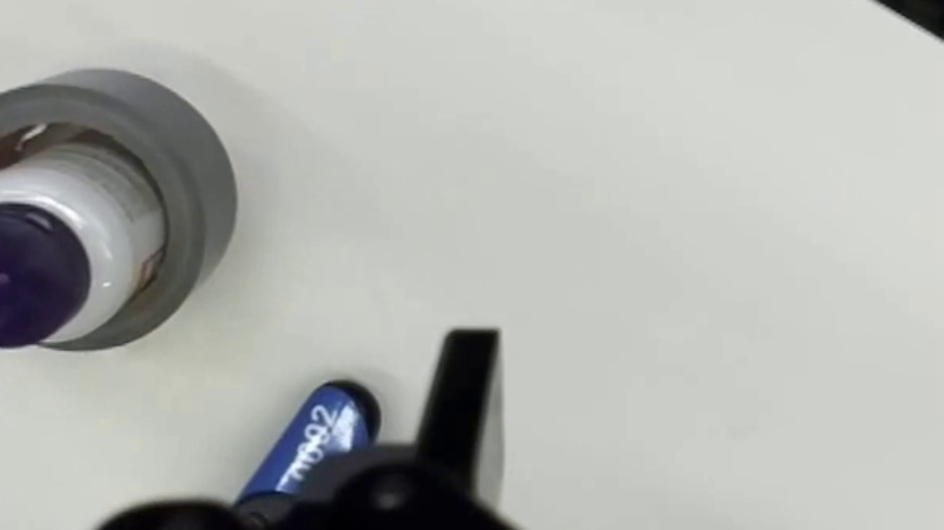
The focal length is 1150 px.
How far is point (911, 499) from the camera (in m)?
0.533
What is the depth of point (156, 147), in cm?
43.1
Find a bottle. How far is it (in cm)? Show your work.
Position in the image: (51, 244)
Endpoints: (4, 169), (90, 331)
Size in pixels = sqrt((90 - 4)^2 + (331 - 169)^2) = 183 px
Physical size: about 6.4 cm
Depth = focal length * physical size / size in pixels = 1150 * 6.4 / 183 = 40.2 cm
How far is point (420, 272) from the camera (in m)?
0.493
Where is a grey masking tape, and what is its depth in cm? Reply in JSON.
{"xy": [114, 103], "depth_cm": 43.6}
